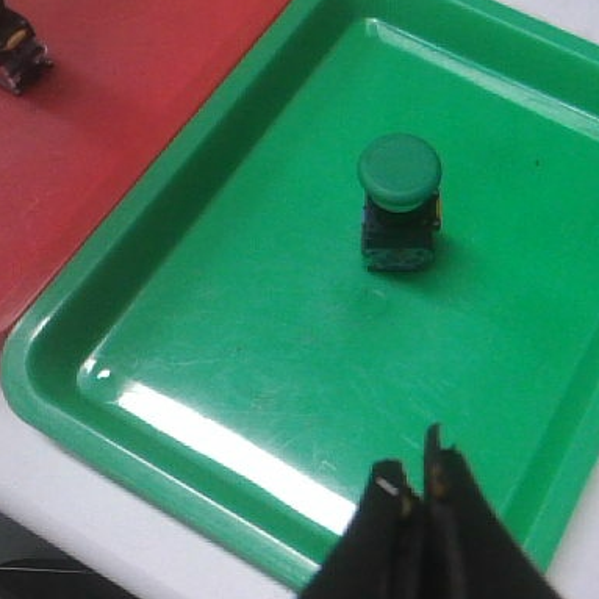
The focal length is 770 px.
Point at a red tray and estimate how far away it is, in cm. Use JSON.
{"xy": [16, 175], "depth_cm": 41.2}
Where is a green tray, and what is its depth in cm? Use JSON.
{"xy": [218, 355], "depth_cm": 37.4}
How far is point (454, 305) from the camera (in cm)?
39.3
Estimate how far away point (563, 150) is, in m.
0.438
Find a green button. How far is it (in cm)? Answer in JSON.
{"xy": [399, 164], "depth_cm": 33.8}
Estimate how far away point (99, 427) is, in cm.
34.1
